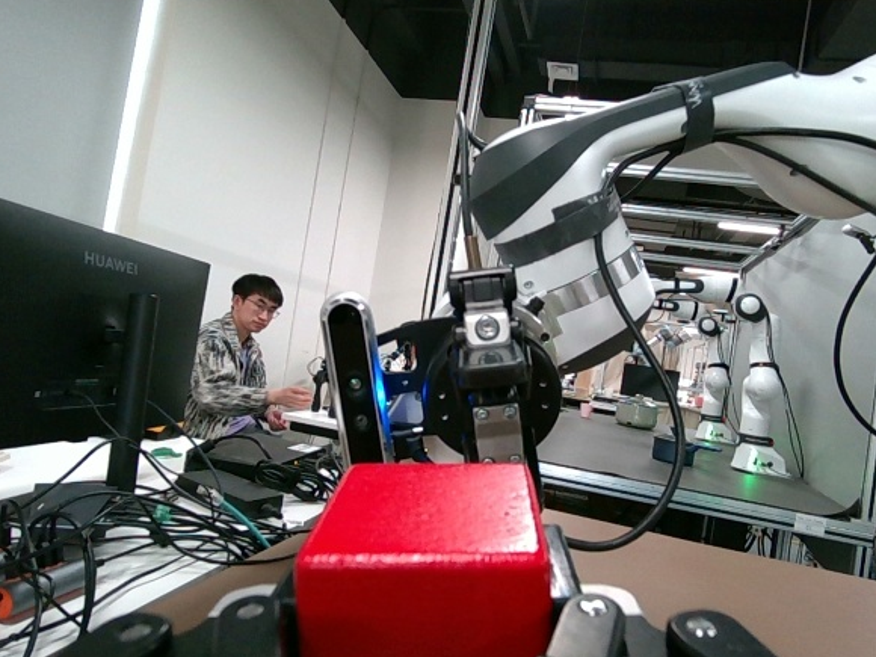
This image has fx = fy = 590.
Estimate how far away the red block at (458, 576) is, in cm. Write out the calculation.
Actual span ~ 4.7 cm
Endpoints: (295, 576), (549, 576)
Span in the image = 549 - 295 = 254 px
Distance from the camera = focal length * actual span / span in the image = 590 * 4.7 / 254 = 10.9 cm
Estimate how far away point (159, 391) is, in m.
1.054
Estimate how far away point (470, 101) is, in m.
1.395
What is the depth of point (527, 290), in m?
0.438
